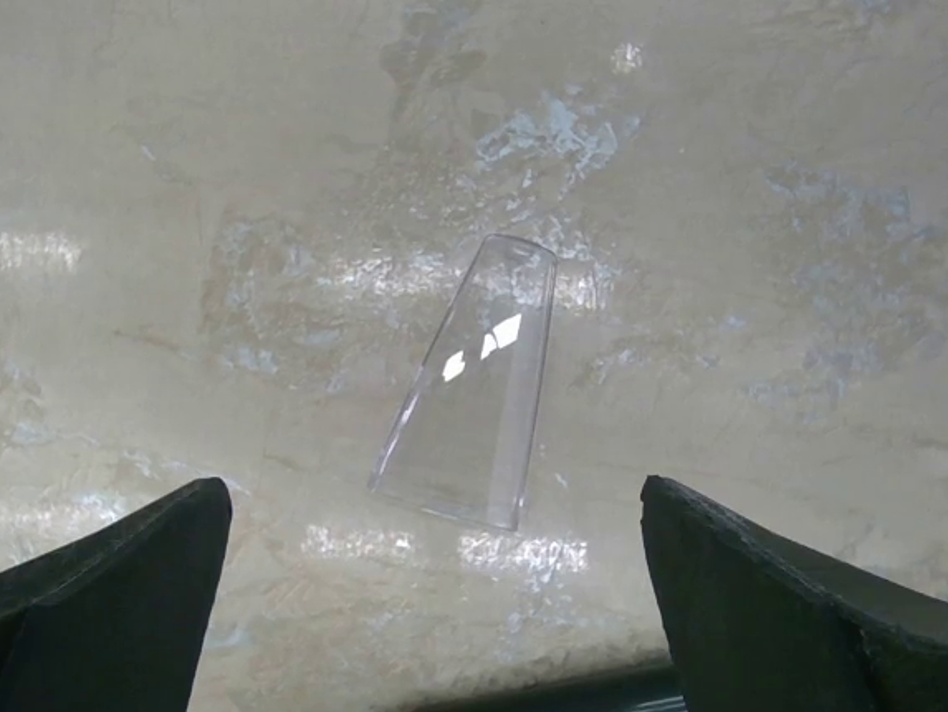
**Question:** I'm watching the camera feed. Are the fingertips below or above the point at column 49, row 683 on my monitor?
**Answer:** Above.

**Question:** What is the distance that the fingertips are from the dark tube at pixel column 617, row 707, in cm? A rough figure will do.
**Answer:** 25 cm.

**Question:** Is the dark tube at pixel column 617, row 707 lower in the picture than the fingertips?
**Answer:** Yes.

